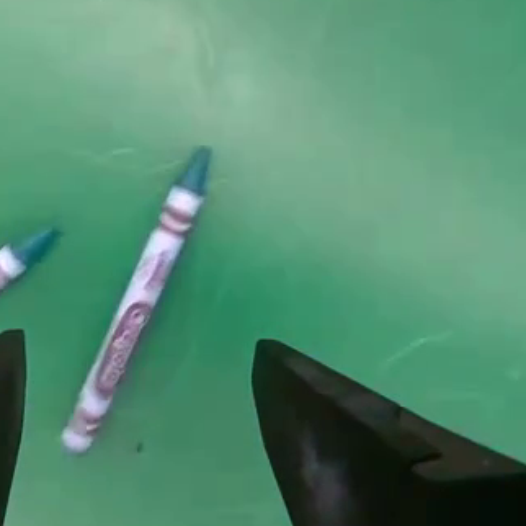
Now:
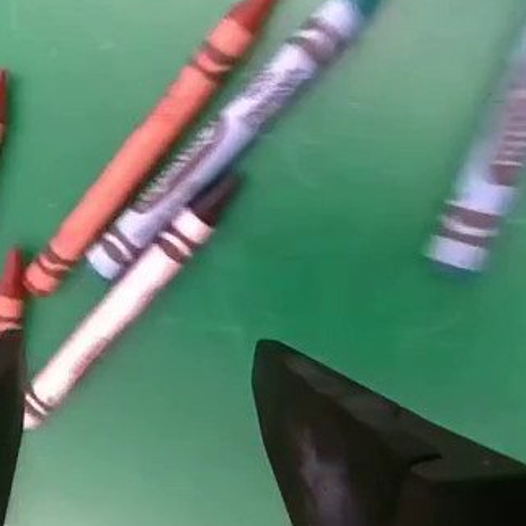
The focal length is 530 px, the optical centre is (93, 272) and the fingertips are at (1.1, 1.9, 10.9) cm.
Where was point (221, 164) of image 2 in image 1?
out of view
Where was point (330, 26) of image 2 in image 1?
[2, 268]
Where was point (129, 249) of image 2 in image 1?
out of view
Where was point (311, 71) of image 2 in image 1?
out of view
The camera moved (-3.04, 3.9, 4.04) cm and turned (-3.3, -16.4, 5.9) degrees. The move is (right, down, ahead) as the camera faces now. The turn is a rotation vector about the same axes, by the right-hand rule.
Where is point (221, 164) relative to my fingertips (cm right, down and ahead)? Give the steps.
In image 1: out of view, so can't triangulate
Depth ≈ 11.5 cm
Right of the camera = (x − centre x) × depth / focal length = (221 − 93) × 11.5 / 530 = 2.8 cm
Down from the camera = (y − centre y) × depth / focal length = (164 − 272) × 11.5 / 530 = -2.3 cm
Offset = (right, down, depth) − fingertips = (2.8, -2.3, 11.5) − (1.1, 1.9, 10.9) = (1.7, -4.2, 0.6) cm
Between the fingers? no
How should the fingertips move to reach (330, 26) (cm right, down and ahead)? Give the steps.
In image 1: (2, 268)
Lens distortion: small
Corrected for the turn = (2, 268) rotated by (3.3, 16.4, -5.9) degrees = (153, 239)
Shift in y = 239 − 26 = 213 px
Pixels from centre = 239 − 272 = -33 px
Depth = (focal length × move down − pixels from centre × move ahead) / shift = (530 × 3.9 − (-33) × 4.04) / 213 = (2067 − (-133.32)) / 213 = 2200.32 / 213 = 10.3 cm
Right of the camera = (x − centre x) × depth / focal length = (330 − 93) × 10.3 / 530 = 4.6 cm
Down from the camera = (y − centre y) × depth / focal length = (26 − 272) × 10.3 / 530 = -4.8 cm
Offset = (right, down, depth) − fingertips = (4.6, -4.8, 10.3) − (1.1, 1.9, 10.9) = (3.5, -6.7, -0.6) cm
Between the fingers? no
